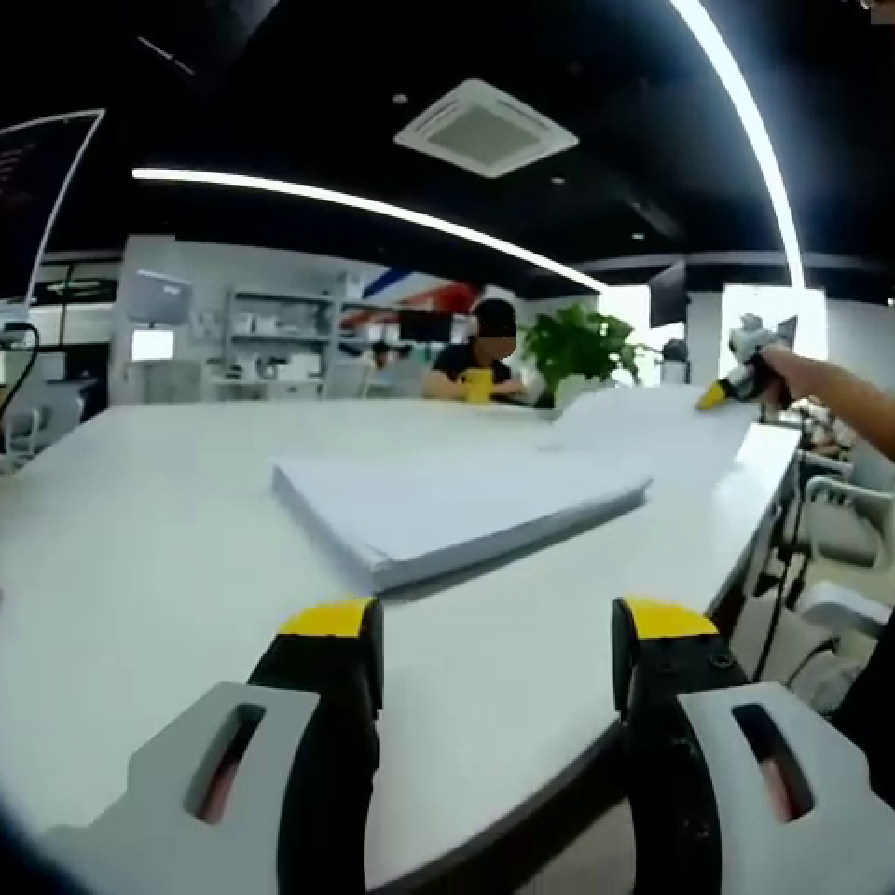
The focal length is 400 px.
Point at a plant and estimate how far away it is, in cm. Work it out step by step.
Pixel: (575, 340)
Opposite edges: (524, 354), (626, 340)
Size in pixels = sqrt((626 - 524)^2 + (354 - 340)^2) = 103 px
Actual size ≈ 26.6 cm
Distance from the camera = focal length * actual size / size in pixels = 400 * 26.6 / 103 = 103.3 cm
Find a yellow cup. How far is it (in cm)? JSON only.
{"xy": [480, 381], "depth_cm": 137.3}
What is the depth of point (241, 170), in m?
2.44
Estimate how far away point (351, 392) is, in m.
2.45
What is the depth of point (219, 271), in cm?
386.6
